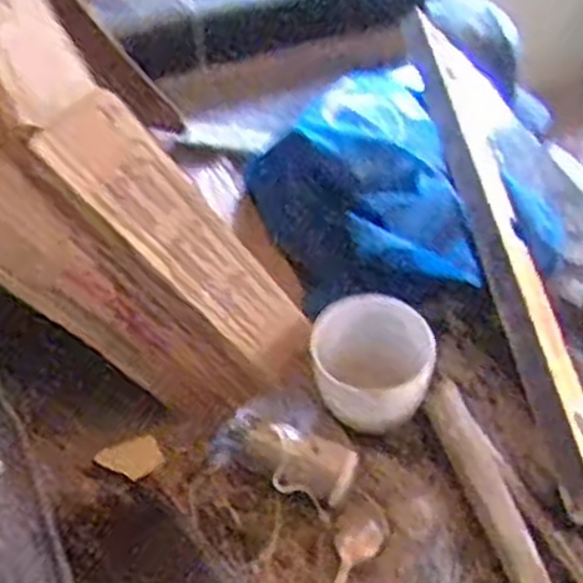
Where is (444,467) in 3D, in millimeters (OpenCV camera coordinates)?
(122, 141, 684)

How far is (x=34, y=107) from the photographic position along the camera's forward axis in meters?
0.522

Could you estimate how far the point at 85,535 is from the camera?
2.013 ft

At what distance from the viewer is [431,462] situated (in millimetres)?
689

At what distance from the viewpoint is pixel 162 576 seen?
61.1cm

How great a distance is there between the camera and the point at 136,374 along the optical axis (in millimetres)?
671

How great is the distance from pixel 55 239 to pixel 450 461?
1.127 ft

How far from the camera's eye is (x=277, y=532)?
668 millimetres

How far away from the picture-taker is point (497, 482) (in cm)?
67.3

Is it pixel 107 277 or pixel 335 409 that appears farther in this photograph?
pixel 335 409

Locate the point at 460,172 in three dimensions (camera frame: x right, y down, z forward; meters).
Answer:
(0.157, -0.110, 0.811)

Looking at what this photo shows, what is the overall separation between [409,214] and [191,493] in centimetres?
30.0

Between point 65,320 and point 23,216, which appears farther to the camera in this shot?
point 65,320

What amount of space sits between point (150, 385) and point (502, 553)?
30.0 cm

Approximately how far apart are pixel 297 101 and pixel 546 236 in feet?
1.232

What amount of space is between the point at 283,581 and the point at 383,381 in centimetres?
18.7

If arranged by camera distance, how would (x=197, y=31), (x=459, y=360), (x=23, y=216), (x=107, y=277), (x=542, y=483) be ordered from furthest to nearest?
(x=197, y=31) > (x=459, y=360) > (x=542, y=483) > (x=107, y=277) > (x=23, y=216)

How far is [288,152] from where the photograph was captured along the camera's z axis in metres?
0.825

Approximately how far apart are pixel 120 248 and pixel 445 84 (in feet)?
1.602

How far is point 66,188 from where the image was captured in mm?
528

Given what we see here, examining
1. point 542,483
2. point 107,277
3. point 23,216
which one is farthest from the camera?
point 542,483

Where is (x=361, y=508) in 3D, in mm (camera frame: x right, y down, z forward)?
(56, 173, 685)

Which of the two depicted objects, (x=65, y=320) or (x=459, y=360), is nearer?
(x=65, y=320)
